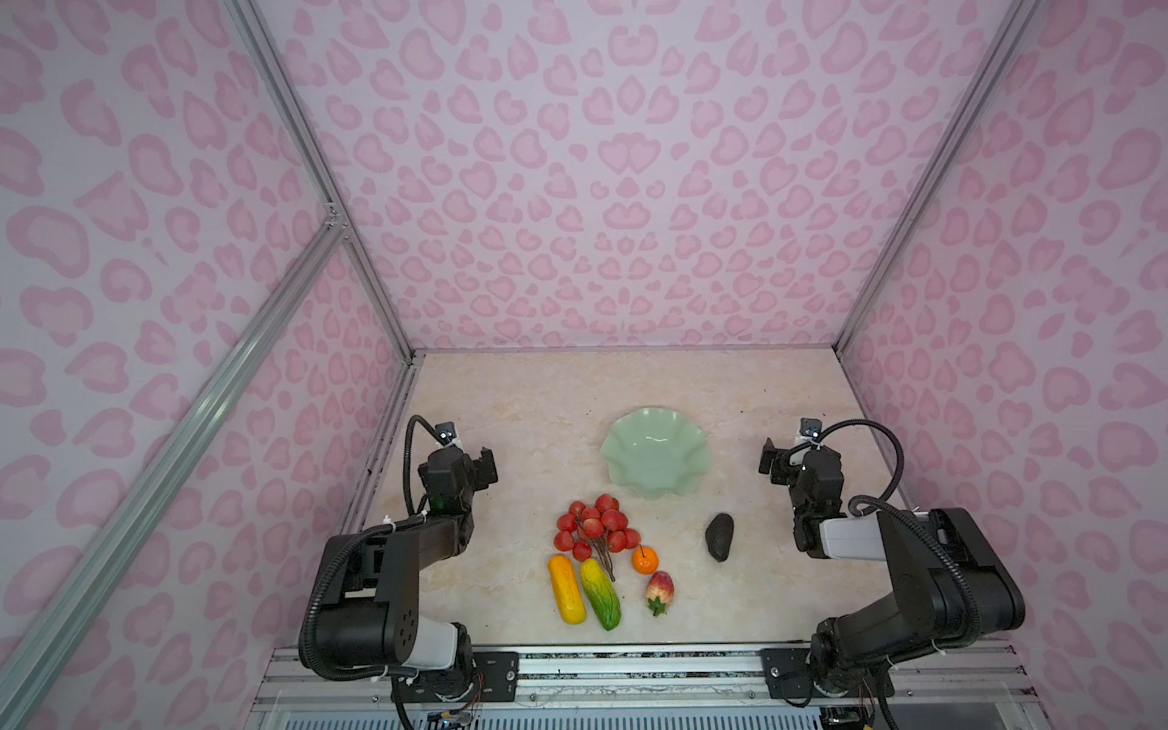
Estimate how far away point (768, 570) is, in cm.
86.6
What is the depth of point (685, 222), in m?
0.99
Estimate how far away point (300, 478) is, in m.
0.86
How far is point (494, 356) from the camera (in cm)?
123.7
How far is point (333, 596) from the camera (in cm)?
44.9
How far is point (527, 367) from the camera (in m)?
1.21
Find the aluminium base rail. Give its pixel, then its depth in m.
(500, 688), 0.736 m
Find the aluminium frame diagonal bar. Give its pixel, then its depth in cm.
(331, 228), 91.4 cm
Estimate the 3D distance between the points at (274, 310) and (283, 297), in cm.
3.3
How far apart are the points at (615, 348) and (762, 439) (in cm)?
44.9
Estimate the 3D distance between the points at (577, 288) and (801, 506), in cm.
69.8
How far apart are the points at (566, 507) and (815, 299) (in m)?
0.80
